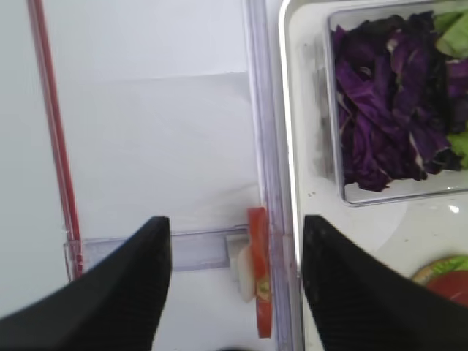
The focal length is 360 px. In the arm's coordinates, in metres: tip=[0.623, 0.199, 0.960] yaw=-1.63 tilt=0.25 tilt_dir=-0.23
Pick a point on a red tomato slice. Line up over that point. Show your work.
Red tomato slice: at (450, 285)
Going straight down, the gripper lands at: (225, 164)
Error right in the picture ≈ 0.178 m
Error up in the picture ≈ -0.097 m
Picture right, in the arm's axes = (cos(yaw), sin(yaw)) = (cos(-1.63), sin(-1.63)) = (-0.059, -0.998)
Picture up, in the arm's axes = (-sin(yaw), cos(yaw)) = (0.998, -0.059)
Move = error right × picture right + error up × picture up = 0.178 × (-0.059, -0.998) + (-0.097) × (0.998, -0.059) = (-0.107, -0.172) m
Target = tip + move = (0.623, 0.199) + (-0.107, -0.172) = (0.516, 0.027) m
Length of the move = √((-0.107)² + (-0.172)²) = 0.203 m
Lined up before the move (within 0.02 m)? 0.203 ≥ 0.02, so no
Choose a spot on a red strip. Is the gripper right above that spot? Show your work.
Red strip: at (36, 10)
Going straight down, the gripper lands at: (225, 164)
Error right in the picture ≈ -0.142 m
Error up in the picture ≈ 0.120 m
Picture right, in the arm's axes = (cos(yaw), sin(yaw)) = (cos(-1.63), sin(-1.63)) = (-0.059, -0.998)
Picture up, in the arm's axes = (-sin(yaw), cos(yaw)) = (0.998, -0.059)
Move = error right × picture right + error up × picture up = -0.142 × (-0.059, -0.998) + 0.120 × (0.998, -0.059) = (0.128, 0.135) m
Target = tip + move = (0.623, 0.199) + (0.128, 0.135) = (0.751, 0.334) m
Length of the move = √(0.128² + 0.135²) = 0.186 m
Lined up (within 0.02 m)? 0.186 ≥ 0.02, so no
